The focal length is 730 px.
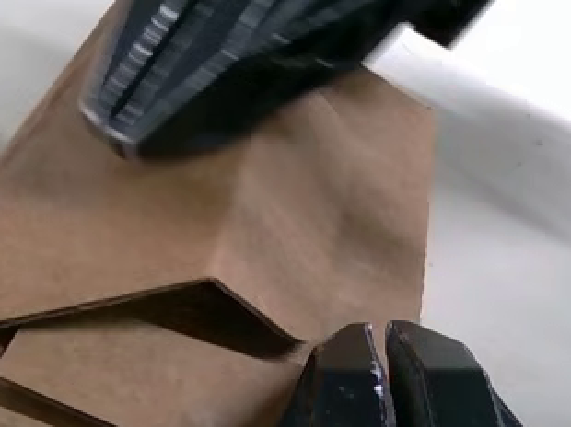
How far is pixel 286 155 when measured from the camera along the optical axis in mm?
118

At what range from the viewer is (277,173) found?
0.372 feet

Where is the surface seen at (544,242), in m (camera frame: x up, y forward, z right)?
(-0.010, 0.262, 0.094)

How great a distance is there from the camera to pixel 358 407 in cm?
7.1

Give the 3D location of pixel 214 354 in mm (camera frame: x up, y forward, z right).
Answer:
(-17, 88, -9)

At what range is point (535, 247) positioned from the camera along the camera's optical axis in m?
0.26

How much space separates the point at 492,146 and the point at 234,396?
0.760 feet

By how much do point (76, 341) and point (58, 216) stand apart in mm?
18

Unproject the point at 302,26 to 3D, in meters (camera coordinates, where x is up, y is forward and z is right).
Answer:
(0.024, 0.098, 0.002)

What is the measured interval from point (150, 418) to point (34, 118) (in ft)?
0.16

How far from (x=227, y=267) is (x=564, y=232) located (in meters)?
0.21

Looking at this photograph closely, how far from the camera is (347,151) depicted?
0.14 metres

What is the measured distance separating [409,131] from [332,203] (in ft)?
0.14

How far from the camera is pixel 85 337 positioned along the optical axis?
3.32 inches

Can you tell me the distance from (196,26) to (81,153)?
0.077ft

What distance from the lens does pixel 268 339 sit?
9.6 cm

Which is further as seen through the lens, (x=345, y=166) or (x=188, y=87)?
(x=345, y=166)

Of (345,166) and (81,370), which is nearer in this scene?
(81,370)

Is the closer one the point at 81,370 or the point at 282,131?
the point at 81,370

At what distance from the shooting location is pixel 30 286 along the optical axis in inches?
3.34

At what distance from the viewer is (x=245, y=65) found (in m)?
0.10
